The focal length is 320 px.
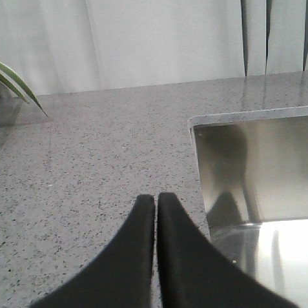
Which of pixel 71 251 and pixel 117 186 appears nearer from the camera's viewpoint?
pixel 71 251

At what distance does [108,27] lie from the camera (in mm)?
558

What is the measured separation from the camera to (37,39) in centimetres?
57.1

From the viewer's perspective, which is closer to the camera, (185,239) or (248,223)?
(185,239)

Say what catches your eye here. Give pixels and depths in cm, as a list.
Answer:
- grey countertop [71, 166]: 36.1 cm

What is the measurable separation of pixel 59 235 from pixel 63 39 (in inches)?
16.51

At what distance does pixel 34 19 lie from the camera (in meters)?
0.553

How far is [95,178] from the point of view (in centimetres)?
33.5

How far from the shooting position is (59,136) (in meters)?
0.441

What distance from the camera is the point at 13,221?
0.286 metres

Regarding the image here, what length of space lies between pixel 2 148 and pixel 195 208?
284 millimetres

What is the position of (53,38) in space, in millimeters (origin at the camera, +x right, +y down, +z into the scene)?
(-181, -208, 570)

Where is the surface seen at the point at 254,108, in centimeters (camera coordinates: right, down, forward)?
(14.8, -6.7, 46.8)

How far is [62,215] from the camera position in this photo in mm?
286

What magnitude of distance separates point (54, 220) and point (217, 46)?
0.438 metres

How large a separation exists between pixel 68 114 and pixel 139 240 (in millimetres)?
458

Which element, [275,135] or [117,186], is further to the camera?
[275,135]

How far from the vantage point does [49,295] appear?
61 mm
